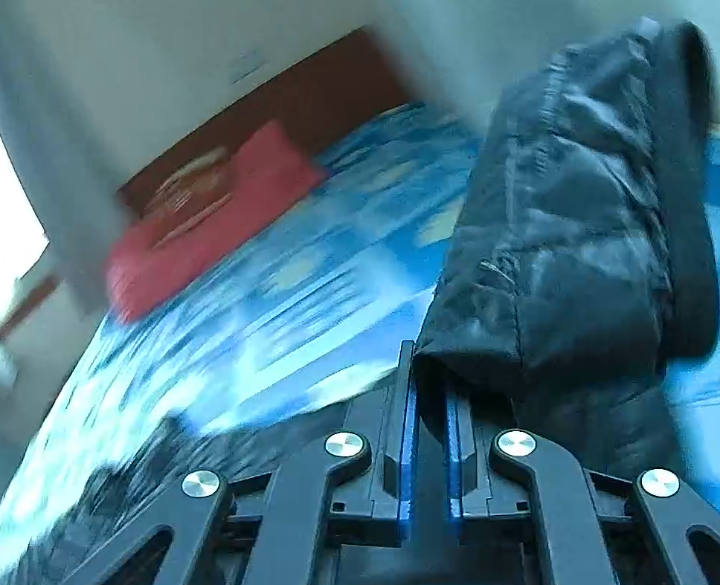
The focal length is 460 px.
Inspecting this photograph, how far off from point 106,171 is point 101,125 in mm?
187

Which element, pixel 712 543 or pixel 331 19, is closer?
pixel 712 543

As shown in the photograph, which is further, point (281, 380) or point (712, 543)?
point (281, 380)

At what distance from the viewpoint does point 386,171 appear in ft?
3.436

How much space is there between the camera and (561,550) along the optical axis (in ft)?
0.178

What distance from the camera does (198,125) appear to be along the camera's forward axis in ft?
5.270

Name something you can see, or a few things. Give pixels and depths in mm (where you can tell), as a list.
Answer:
- black coat (579, 224)
- red pillow (207, 215): 1326 mm

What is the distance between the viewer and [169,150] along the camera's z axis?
5.302ft

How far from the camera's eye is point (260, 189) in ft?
4.323

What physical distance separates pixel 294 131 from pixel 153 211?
0.582 m

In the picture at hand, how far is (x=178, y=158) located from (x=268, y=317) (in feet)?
3.919

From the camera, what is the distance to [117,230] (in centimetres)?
163.7

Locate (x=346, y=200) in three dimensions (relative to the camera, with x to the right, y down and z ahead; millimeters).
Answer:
(-33, -207, 1026)

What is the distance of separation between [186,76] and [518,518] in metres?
1.833

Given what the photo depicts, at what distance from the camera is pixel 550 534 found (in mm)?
57

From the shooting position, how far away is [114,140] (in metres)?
1.582

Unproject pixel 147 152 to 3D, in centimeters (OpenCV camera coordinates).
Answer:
(-85.5, -51.9, 161.9)

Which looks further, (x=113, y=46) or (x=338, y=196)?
(x=113, y=46)
